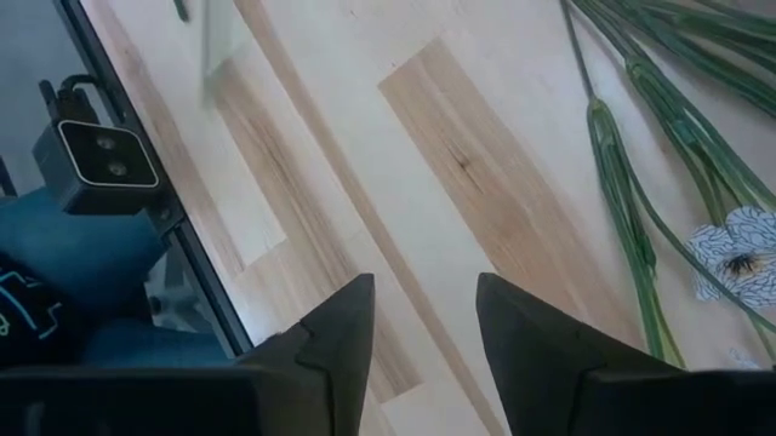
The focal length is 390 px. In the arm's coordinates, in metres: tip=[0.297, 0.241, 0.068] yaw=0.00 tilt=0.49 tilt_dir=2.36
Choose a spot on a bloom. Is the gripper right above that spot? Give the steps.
Bloom: at (734, 248)
Spot straight below the gripper: (472, 255)
Offset right in the picture ≈ 0.096 m
Offset up in the picture ≈ 0.007 m
Picture right, in the arm's axes = (cos(yaw), sin(yaw)) = (cos(0.00), sin(0.00)) = (1.000, 0.000)
Picture up, in the arm's axes = (-sin(yaw), cos(yaw)) = (0.000, 1.000)
Move = offset right · picture right + offset up · picture up = 0.096 · (1.000, 0.000) + 0.007 · (0.000, 1.000) = (0.096, 0.007) m
Target = tip + move = (0.297, 0.241) + (0.096, 0.007) = (0.393, 0.248) m
Distance to move = √(0.096² + 0.007²) = 0.096 m
Lined up (within 0.02 m)? 0.096 ≥ 0.02, so no
